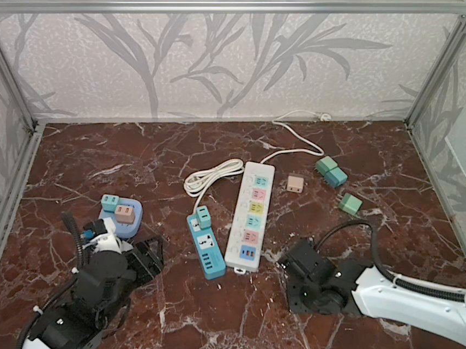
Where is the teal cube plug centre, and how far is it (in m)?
(109, 202), 0.972 m
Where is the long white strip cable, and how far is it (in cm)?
(274, 122), 123.1 cm
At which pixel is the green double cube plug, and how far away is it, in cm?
(332, 172), 109.0 cm
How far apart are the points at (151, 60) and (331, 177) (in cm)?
59.1
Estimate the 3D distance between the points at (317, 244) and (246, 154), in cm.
41.2
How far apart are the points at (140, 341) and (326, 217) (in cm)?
54.1
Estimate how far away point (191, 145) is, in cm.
119.2
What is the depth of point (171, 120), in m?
1.28
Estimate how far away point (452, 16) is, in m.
1.02
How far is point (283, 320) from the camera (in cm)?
86.6
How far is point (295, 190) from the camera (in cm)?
107.0
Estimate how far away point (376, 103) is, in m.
1.26
